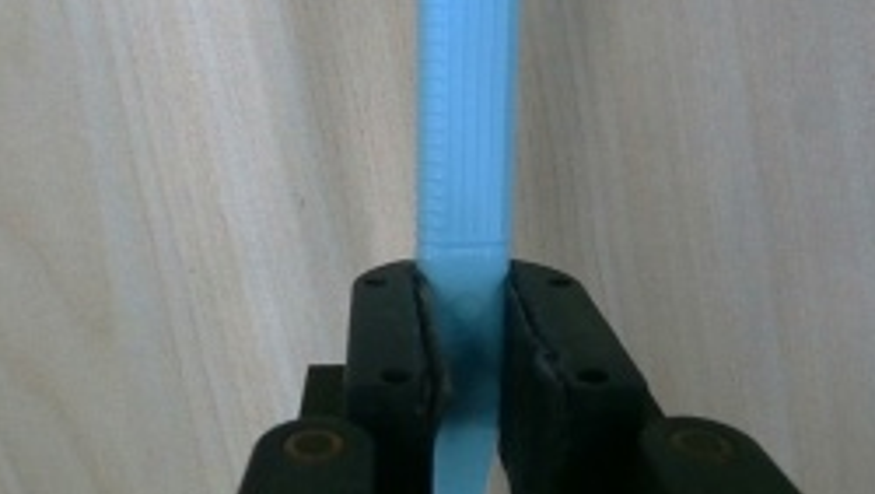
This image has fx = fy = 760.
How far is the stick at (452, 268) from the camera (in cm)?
8.6
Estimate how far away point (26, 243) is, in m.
0.155
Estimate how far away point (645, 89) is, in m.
0.144
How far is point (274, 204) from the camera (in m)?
0.152
